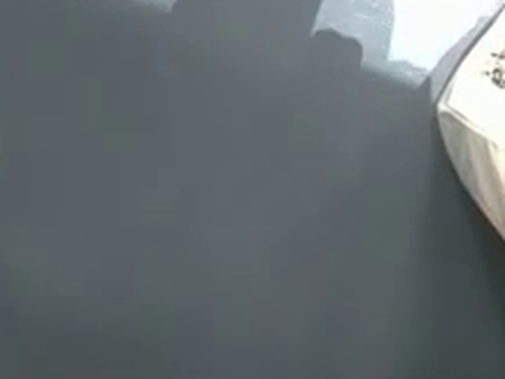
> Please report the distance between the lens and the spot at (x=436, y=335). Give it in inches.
9.4 inches
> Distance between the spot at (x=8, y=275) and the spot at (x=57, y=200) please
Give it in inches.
1.2 inches
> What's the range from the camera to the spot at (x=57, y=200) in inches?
9.1 inches
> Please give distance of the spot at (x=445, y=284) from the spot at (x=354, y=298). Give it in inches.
1.1 inches
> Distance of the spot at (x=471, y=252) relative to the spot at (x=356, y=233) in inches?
1.4 inches
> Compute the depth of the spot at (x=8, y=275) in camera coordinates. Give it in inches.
9.4 inches
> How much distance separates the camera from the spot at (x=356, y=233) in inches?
9.1 inches
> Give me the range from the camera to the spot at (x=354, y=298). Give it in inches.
9.3 inches
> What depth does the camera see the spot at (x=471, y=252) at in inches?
9.1 inches
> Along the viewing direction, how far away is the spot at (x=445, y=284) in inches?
9.2 inches
